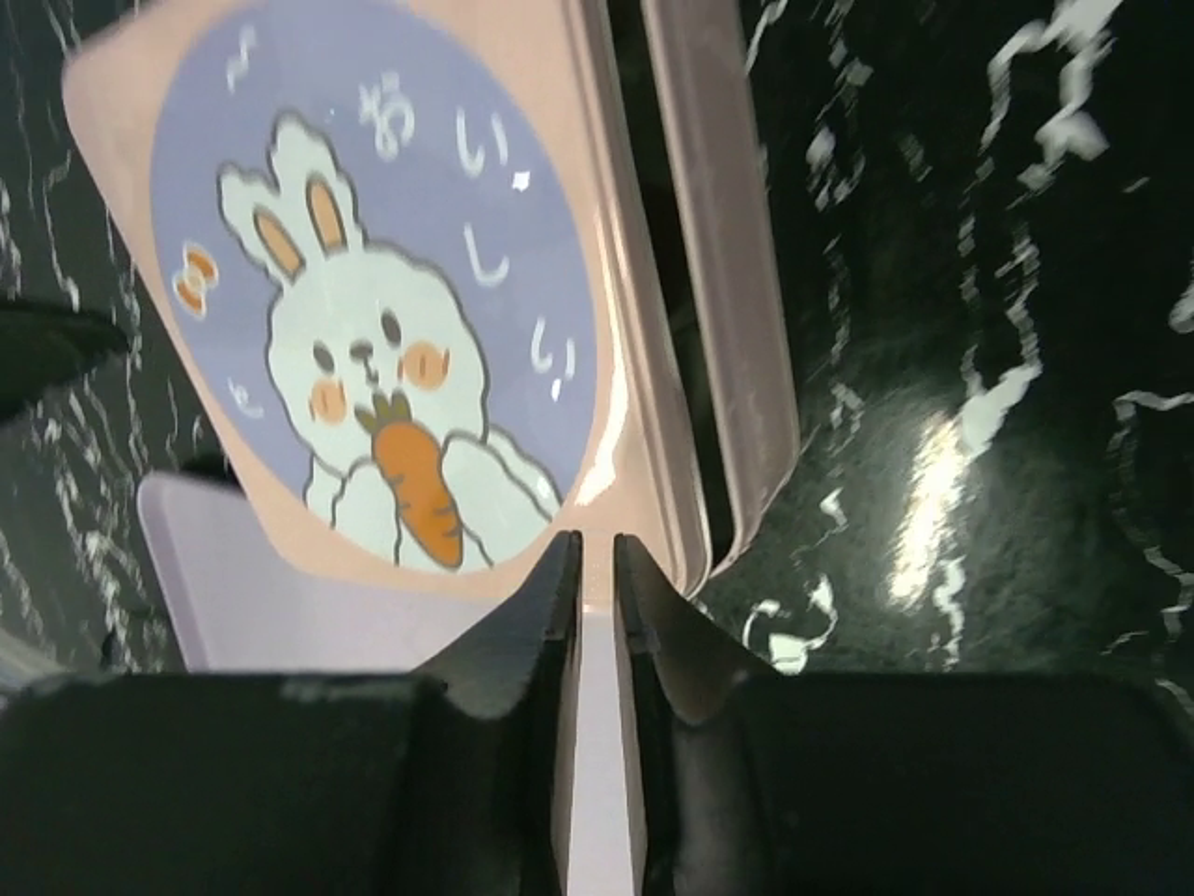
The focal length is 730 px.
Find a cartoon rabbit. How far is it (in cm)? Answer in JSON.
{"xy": [375, 363], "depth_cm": 20.8}
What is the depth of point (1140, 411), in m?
0.18
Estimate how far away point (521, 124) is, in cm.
15.7
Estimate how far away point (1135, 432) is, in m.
0.18
